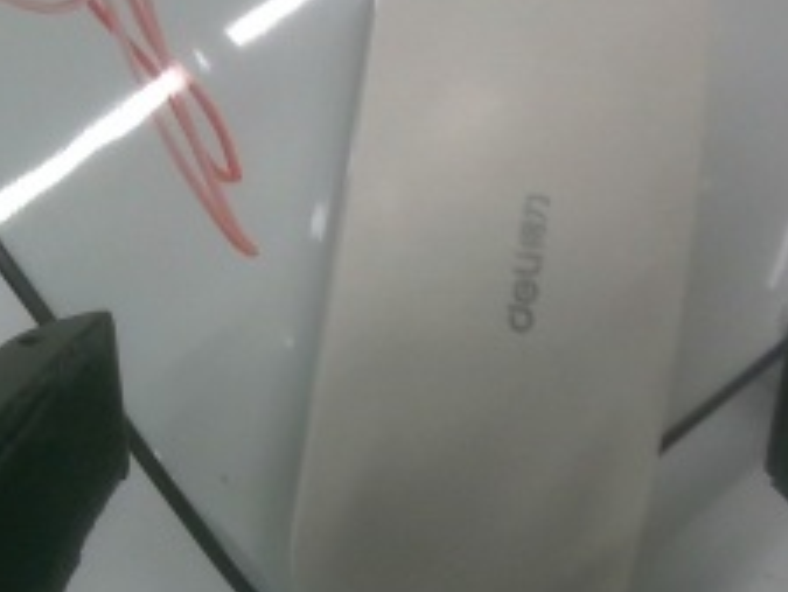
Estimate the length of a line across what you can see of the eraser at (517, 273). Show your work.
Real span ~ 6.3 cm
Edge pixels: (335, 246), (682, 298)
Span in pixels = sqrt((682 - 335)**2 + (298 - 246)**2) = 351 px
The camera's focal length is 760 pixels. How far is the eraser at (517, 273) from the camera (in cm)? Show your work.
Distance from the camera = focal length * real span / span in pixels = 760 * 6.3 / 351 = 13.6 cm
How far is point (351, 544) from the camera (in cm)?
13.1
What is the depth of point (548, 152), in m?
0.133
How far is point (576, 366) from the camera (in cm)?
13.3
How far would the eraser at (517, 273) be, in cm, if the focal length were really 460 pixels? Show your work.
Distance from the camera = focal length * real span / span in pixels = 460 * 6.3 / 351 = 8.3 cm
